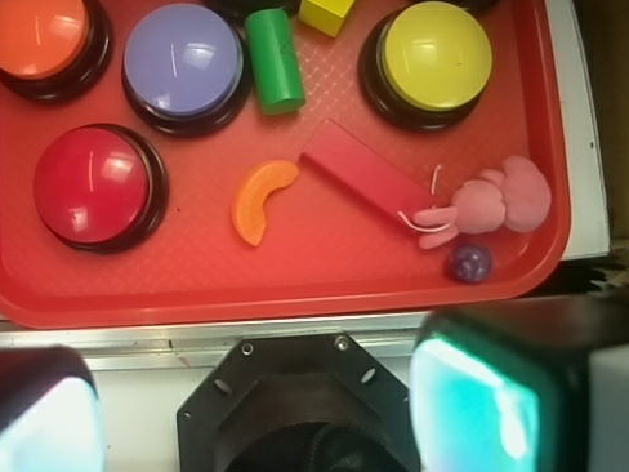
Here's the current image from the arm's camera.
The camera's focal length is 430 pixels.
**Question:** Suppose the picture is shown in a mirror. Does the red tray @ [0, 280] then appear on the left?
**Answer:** No.

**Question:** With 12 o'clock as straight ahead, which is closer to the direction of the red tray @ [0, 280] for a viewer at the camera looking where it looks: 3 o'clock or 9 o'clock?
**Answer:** 9 o'clock.

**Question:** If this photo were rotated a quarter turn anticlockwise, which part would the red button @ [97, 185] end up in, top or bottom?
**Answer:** Bottom.

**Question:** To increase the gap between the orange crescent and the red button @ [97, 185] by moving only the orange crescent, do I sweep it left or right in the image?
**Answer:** Right.

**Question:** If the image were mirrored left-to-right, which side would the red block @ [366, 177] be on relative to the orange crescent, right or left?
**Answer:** Left.

